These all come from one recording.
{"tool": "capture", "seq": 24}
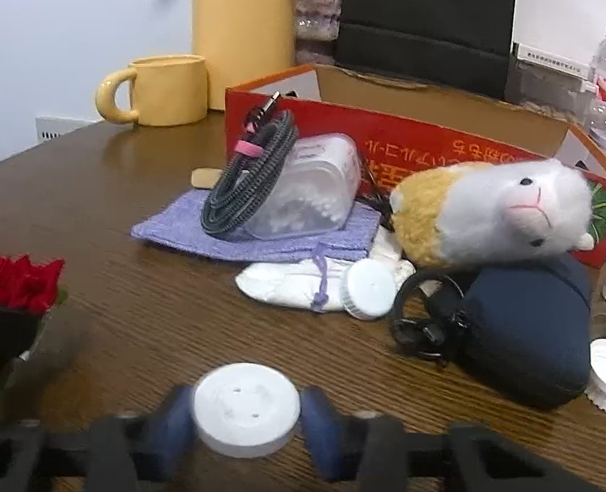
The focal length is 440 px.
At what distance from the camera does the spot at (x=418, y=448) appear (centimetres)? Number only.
8.5

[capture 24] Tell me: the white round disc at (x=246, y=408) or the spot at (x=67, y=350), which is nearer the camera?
white round disc at (x=246, y=408)

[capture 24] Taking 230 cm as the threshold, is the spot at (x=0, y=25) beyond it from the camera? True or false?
False

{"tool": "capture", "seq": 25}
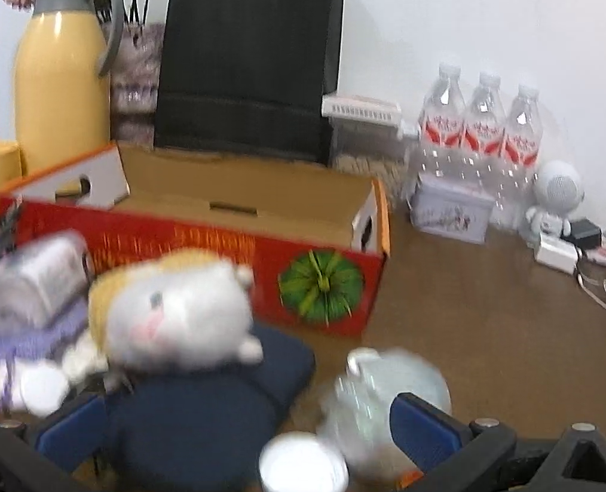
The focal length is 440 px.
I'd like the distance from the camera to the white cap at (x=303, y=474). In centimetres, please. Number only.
18.3

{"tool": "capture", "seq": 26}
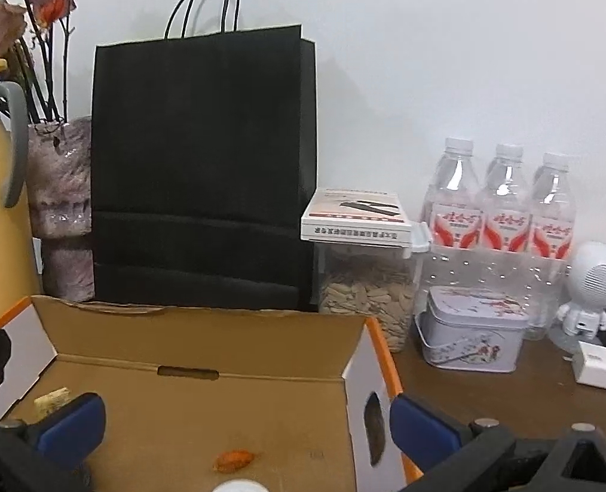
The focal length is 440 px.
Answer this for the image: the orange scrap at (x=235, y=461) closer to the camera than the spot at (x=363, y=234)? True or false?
True

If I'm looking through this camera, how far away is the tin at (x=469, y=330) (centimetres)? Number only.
42.1

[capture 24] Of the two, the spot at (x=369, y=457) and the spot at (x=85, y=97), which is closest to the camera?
spot at (x=369, y=457)

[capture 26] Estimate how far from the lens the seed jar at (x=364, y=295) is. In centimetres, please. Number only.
44.8

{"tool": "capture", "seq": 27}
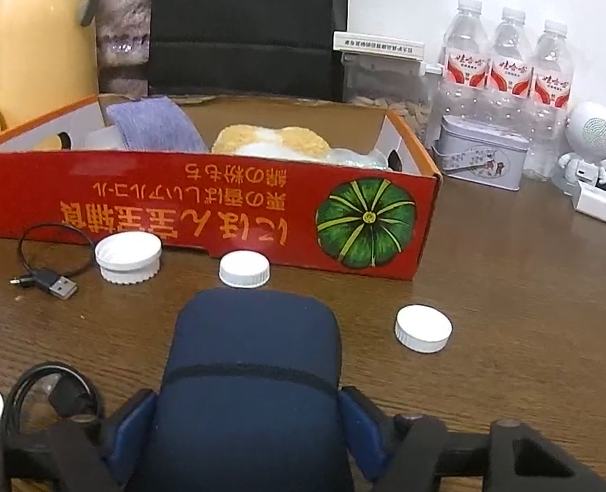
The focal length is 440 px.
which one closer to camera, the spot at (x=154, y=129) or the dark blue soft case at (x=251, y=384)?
dark blue soft case at (x=251, y=384)

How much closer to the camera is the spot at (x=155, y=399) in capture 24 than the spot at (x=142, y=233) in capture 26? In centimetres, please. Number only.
32.1

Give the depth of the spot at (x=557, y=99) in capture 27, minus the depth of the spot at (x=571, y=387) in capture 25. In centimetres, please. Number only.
20.5

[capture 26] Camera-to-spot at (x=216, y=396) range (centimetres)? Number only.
36.9

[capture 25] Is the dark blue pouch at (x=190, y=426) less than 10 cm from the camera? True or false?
False

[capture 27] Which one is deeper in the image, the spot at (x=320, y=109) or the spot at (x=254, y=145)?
spot at (x=320, y=109)

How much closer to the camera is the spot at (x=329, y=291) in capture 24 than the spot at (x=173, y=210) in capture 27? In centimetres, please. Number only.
4.8

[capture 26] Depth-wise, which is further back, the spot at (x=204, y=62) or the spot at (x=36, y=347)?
spot at (x=204, y=62)

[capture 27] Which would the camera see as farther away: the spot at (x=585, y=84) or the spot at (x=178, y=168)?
spot at (x=585, y=84)

